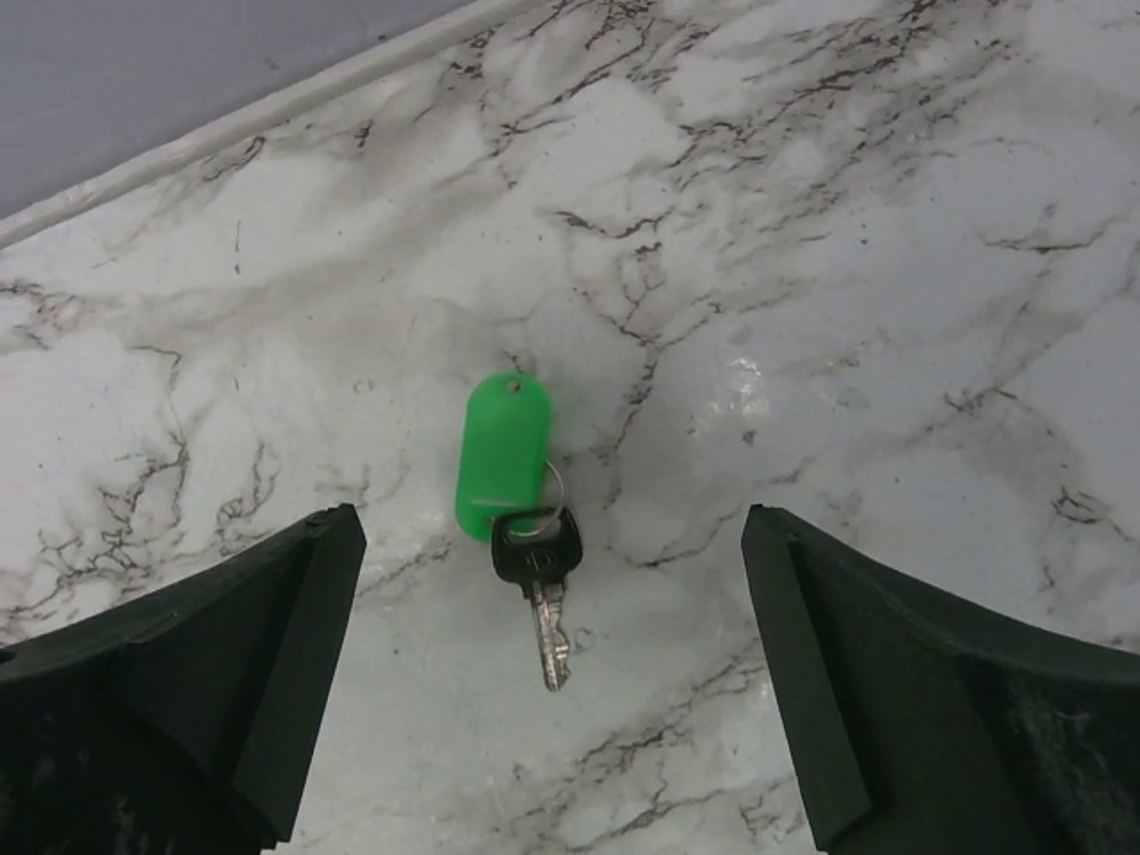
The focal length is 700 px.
will need to grip the green tag near (508,405), how wide is it
=> 2 cm
Estimate the physical length of the green tag near (508,405) from the picture.
=> 4 cm
Estimate depth: the green tag near (508,405).
=> 18 cm
